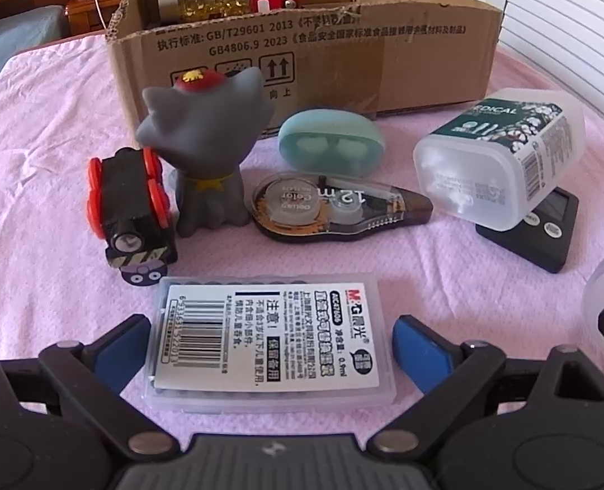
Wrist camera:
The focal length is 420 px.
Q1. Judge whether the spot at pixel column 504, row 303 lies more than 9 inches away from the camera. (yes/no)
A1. No.

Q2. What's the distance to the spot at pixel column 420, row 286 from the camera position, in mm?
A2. 174

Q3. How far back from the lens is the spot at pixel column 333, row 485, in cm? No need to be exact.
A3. 5

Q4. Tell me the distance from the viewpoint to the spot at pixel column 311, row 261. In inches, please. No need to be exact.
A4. 7

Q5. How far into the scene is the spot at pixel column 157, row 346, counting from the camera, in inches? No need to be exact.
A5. 5

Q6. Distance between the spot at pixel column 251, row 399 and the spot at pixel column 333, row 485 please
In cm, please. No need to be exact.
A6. 8

